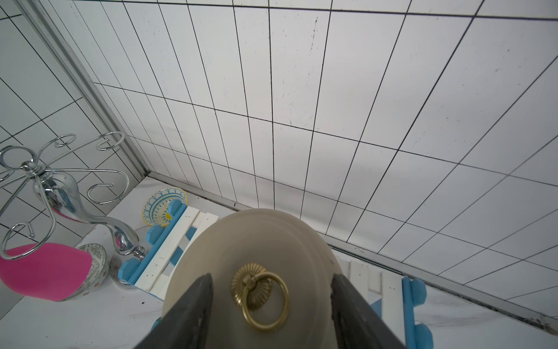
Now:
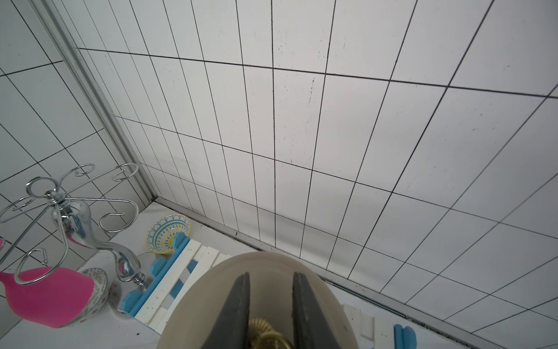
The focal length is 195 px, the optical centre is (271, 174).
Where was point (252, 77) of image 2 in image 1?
[245, 21]
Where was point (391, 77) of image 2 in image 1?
[408, 10]
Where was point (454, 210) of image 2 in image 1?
[462, 165]
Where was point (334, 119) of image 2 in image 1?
[339, 69]
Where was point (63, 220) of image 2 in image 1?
[47, 193]
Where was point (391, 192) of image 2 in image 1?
[397, 150]
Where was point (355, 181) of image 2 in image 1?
[359, 141]
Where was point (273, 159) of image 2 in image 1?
[271, 121]
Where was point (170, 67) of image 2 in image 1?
[148, 16]
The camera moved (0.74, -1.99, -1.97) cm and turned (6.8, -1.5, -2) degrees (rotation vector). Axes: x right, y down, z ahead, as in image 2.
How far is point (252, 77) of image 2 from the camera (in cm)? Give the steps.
Same point in image 1: (245, 21)
Lens distortion: small, but non-square pixels can throw off triangulation
Depth ~ 30.9 cm
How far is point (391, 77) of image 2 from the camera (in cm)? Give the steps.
Same point in image 1: (408, 10)
Lens distortion: small, but non-square pixels can throw off triangulation
Depth ~ 23.4 cm
